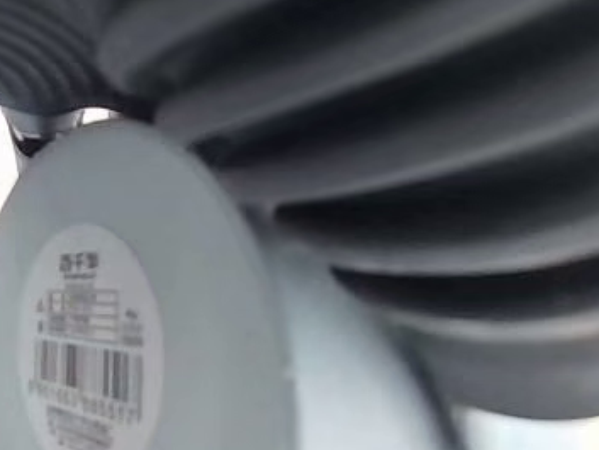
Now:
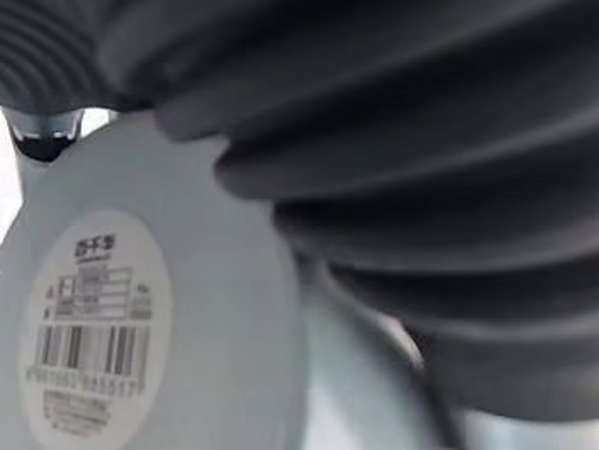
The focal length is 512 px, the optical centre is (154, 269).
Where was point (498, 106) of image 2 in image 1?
on the gripper
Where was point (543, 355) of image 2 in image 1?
on the gripper
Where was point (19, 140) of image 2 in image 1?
on the gripper
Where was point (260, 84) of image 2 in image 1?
on the gripper
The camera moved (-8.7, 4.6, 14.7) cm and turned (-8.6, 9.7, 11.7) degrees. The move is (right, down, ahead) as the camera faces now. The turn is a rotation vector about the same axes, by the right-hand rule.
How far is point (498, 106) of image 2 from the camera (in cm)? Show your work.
Same point in image 1: it moves with the camera, so can't triangulate
Depth by eye ≈ 5.0 cm
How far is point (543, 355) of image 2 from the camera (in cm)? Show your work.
Same point in image 1: it moves with the camera, so can't triangulate
Depth by eye ≈ 6.0 cm
